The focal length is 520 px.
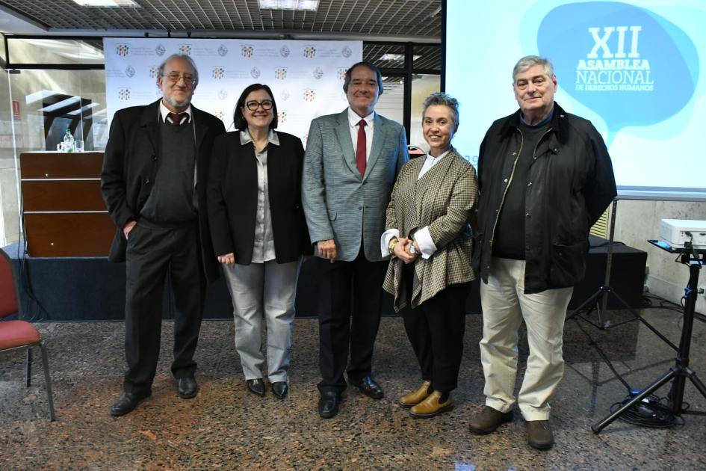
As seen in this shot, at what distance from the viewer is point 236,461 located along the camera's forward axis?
2.12 m

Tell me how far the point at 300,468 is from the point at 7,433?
135 cm

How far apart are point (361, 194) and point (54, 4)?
503 cm

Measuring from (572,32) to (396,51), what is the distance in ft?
13.0

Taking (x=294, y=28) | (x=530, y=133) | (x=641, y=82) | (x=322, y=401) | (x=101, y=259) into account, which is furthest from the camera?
(x=294, y=28)

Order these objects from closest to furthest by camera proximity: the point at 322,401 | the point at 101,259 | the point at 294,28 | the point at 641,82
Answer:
the point at 322,401 < the point at 641,82 < the point at 101,259 < the point at 294,28

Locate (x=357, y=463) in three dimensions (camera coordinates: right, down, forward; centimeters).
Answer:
(2, 92, 211)

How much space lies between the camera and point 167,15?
5.98 m

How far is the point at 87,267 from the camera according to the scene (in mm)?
3811

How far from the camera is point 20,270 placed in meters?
3.78

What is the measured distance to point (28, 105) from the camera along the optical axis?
6.62m

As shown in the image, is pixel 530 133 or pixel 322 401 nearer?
pixel 530 133

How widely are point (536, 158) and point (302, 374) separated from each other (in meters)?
1.74

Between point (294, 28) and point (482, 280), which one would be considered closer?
point (482, 280)

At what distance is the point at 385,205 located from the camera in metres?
2.47

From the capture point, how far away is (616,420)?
2.47 metres

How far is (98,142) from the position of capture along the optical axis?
6.70 m

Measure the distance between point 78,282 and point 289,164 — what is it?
7.46 feet

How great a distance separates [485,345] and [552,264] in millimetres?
534

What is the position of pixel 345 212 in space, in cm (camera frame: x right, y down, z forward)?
(-3, -10, 241)

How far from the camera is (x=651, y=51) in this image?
9.84ft

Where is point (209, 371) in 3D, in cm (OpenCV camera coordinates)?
(-82, 78, 301)
